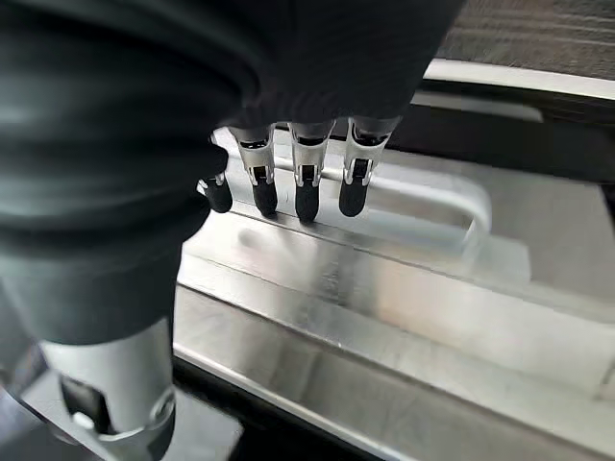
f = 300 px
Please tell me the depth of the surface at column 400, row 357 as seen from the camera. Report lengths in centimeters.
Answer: ~12 cm
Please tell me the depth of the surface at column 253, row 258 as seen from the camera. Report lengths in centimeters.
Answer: ~15 cm
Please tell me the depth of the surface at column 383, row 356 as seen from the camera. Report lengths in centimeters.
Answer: ~12 cm
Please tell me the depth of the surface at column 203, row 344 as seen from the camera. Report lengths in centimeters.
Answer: ~13 cm
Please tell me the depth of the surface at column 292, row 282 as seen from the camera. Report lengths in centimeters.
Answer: ~14 cm
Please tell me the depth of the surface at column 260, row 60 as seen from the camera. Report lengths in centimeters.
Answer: ~5 cm
